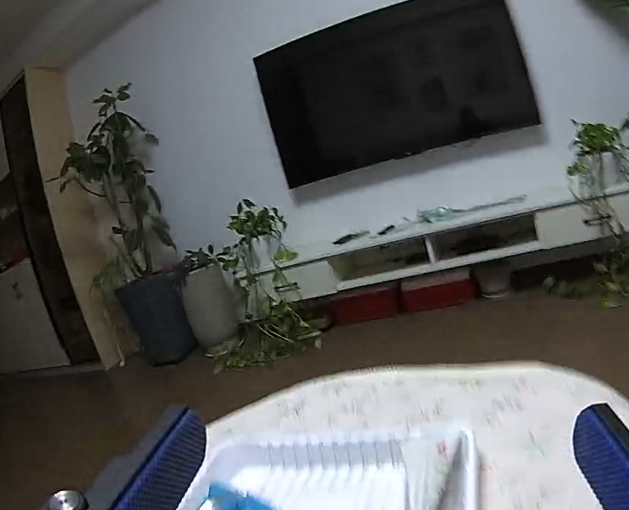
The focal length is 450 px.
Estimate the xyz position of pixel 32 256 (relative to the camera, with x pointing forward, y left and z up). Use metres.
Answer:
(2.940, 2.163, 0.023)

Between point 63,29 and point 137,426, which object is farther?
point 63,29

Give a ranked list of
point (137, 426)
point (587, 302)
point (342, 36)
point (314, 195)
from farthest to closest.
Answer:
1. point (314, 195)
2. point (342, 36)
3. point (137, 426)
4. point (587, 302)

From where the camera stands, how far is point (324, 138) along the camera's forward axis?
227.7 cm

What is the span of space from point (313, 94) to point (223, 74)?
1.912 feet

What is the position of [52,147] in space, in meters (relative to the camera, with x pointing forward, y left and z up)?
(2.779, 1.903, 0.777)

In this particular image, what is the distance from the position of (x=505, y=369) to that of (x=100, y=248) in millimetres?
3063

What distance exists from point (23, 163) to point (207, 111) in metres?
1.561

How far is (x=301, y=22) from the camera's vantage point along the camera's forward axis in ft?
7.205

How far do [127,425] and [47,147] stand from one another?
2.044 metres

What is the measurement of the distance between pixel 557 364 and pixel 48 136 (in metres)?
3.338

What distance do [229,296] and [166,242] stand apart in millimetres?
538

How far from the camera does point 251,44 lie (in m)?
2.317

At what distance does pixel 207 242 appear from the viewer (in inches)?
104.45

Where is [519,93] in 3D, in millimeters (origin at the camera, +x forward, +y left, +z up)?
(1893, -947, 792)

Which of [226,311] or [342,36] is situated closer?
[342,36]

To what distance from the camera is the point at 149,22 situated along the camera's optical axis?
8.288 ft

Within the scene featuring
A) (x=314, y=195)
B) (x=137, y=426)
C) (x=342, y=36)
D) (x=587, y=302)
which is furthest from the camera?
(x=314, y=195)

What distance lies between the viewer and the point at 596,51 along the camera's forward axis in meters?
1.700

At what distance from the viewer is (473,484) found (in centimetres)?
30.6

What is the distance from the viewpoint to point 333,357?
194.1 centimetres

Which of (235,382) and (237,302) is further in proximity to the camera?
(237,302)

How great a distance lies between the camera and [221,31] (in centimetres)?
236.4
